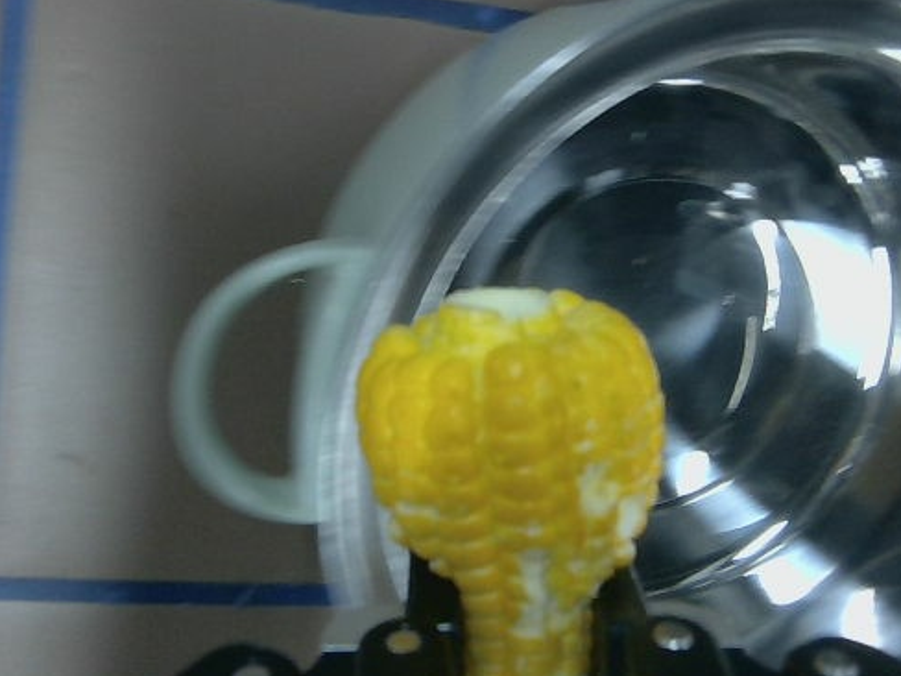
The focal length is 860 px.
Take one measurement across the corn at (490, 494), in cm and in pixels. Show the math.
Real size ≈ 4.6 cm
Endpoints: (377, 494), (654, 494)
Size in the image = 654 - 377 = 277 px
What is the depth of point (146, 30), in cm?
30.7
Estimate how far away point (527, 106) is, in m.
0.200
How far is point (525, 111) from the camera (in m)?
0.201
